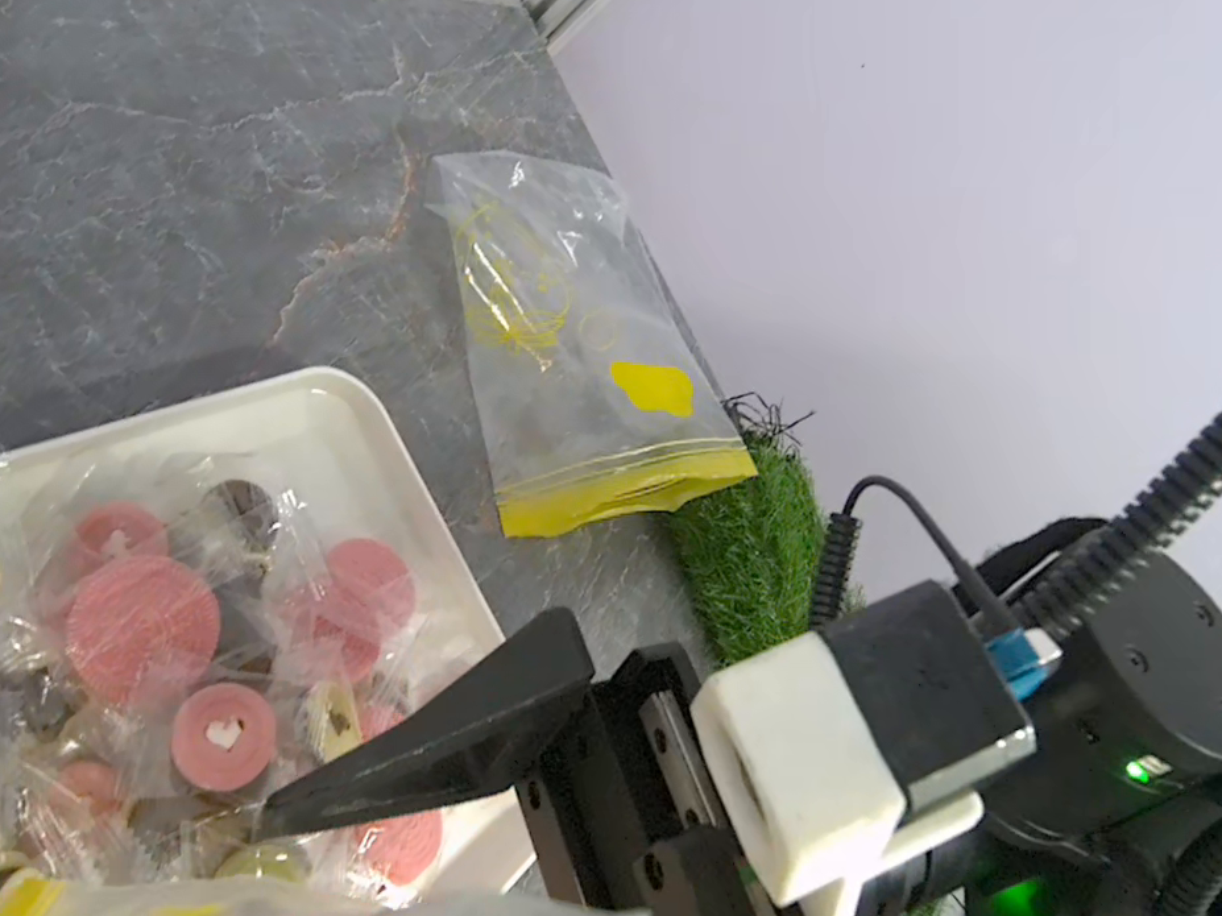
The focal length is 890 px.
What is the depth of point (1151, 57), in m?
0.58
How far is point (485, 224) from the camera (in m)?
0.49
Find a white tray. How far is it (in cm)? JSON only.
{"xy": [328, 438], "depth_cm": 40.1}
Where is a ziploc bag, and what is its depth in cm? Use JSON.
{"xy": [609, 432], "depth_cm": 48.3}
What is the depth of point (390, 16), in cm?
55.9
